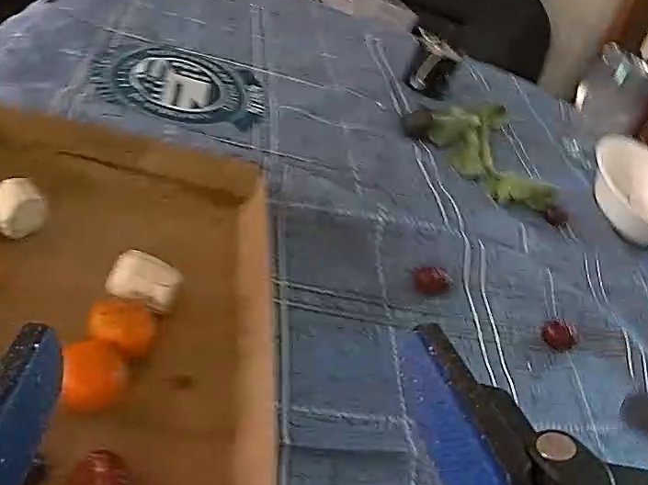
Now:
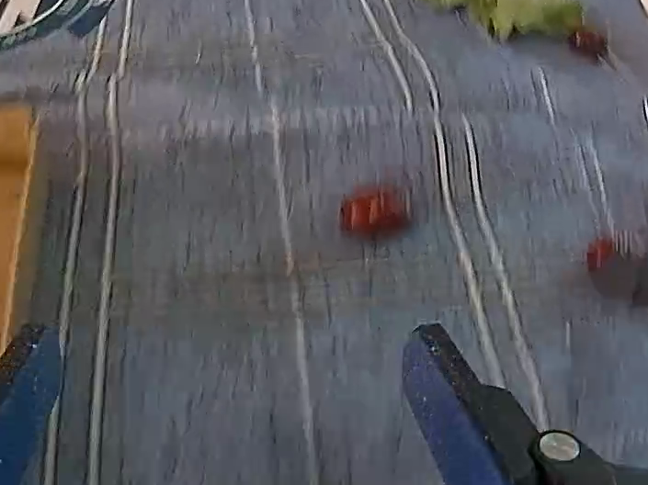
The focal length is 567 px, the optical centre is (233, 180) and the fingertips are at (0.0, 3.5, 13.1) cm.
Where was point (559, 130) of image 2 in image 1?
[531, 263]
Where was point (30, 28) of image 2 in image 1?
[205, 113]
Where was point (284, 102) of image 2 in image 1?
[383, 208]
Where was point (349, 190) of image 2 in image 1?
[418, 266]
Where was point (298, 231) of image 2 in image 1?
[388, 281]
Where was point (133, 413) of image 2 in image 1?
[303, 356]
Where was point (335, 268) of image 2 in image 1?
[408, 306]
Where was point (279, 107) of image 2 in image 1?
[382, 210]
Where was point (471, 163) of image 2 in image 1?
[482, 268]
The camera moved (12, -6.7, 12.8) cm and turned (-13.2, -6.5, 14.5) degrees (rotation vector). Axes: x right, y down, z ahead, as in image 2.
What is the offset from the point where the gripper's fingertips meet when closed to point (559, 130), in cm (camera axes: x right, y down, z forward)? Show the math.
In image 1: (531, 263)
Lens distortion: too large to triangulate
Depth by eye ~ 24.3 cm
Right of the camera ~ 15.9 cm
Down from the camera ~ -2.4 cm
From the fingertips = (right, down, depth) - fingertips = (15.9, -2.4, 24.3) - (0.0, 3.5, 13.1) = (15.9, -5.9, 11.2) cm
Between the fingers? no
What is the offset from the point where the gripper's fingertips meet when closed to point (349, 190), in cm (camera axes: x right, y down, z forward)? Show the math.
In image 1: (418, 266)
Lens distortion: too large to triangulate
Depth by eye ~ 23.1 cm
Right of the camera = (x - centre x) * depth / focal length = (349 - 233) * 23.1 / 567 = 4.7 cm
Down from the camera = (y - centre y) * depth / focal length = (190 - 180) * 23.1 / 567 = 0.4 cm
From the fingertips = (right, down, depth) - fingertips = (4.7, 0.4, 23.1) - (0.0, 3.5, 13.1) = (4.7, -3.1, 10.0) cm
Between the fingers? no
